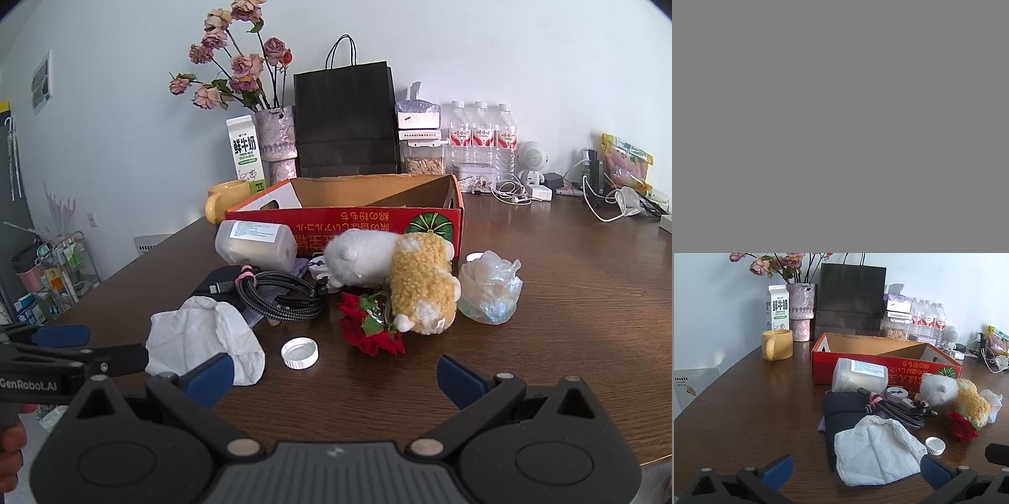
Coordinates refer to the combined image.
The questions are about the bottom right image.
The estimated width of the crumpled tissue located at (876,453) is 78 mm.
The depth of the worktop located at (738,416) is 289 mm.
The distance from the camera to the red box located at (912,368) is 390 mm.
